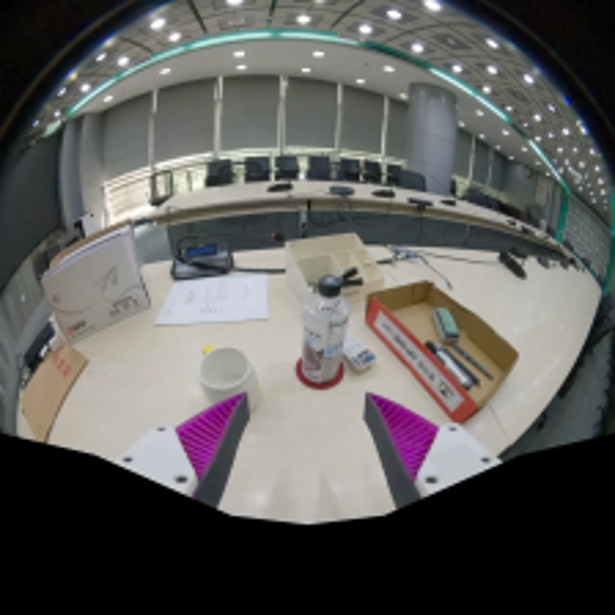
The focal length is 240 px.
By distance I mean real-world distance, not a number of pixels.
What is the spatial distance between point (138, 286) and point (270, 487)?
0.549 meters

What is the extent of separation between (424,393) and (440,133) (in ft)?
14.937

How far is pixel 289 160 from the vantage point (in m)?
4.286

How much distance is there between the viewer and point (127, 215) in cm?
367.4

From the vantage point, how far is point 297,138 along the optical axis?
422.5cm

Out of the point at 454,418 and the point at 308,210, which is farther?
the point at 308,210

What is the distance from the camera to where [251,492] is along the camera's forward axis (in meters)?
0.248

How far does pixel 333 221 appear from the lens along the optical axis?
1.924m

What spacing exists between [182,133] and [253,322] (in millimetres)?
4946

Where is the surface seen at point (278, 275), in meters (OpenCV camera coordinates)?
(-0.090, -0.089, 0.702)

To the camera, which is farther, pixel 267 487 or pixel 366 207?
pixel 366 207

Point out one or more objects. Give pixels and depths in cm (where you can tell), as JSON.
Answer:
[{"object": "clear bottle", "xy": [325, 328]}, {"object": "small white cup", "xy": [226, 372], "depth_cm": 38.2}, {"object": "open cardboard box", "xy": [443, 347], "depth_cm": 47.9}, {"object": "larger open box", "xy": [330, 262], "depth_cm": 62.9}, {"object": "pale table", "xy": [303, 426], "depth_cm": 34.4}, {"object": "white box", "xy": [97, 286]}]

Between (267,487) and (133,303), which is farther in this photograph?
(133,303)

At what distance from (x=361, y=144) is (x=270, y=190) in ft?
14.487

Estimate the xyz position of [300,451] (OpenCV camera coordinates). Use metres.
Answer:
(-0.012, 0.216, 0.309)

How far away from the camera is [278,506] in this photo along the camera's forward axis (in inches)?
9.22

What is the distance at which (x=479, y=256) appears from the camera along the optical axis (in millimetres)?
992

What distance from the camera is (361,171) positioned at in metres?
4.802
